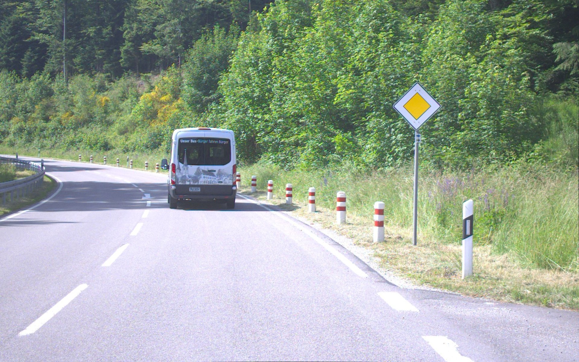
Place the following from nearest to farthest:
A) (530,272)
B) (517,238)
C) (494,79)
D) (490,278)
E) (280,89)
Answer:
(490,278), (530,272), (517,238), (494,79), (280,89)

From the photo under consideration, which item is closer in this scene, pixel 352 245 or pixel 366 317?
pixel 366 317

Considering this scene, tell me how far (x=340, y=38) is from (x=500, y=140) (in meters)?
16.5

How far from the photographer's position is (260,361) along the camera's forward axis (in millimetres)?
7833

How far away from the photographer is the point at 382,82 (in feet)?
116

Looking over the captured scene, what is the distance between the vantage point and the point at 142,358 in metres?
8.05

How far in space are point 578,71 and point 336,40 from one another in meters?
9.97

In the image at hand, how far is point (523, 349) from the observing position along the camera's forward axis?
8558 mm

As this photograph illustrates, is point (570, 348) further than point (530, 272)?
No

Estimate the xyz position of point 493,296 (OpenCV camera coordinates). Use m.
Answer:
(2.29, 1.31, 11.52)

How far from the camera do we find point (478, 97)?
1249 inches

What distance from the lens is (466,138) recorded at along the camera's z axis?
29.6 meters

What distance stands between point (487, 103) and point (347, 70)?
48.6 ft

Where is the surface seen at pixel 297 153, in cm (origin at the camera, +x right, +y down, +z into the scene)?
(49, -119, 5111)

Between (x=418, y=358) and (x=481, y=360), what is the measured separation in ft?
1.59

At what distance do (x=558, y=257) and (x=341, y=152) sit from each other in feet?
89.9

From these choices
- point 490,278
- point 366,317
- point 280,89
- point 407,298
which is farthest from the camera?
point 280,89

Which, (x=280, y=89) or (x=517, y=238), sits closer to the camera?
(x=517, y=238)

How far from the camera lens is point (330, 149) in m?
44.7

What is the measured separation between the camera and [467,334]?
9093mm

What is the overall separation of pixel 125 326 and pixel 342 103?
114ft

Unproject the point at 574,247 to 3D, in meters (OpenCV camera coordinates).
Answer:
(3.97, 0.97, 14.29)

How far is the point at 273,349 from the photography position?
8367 mm
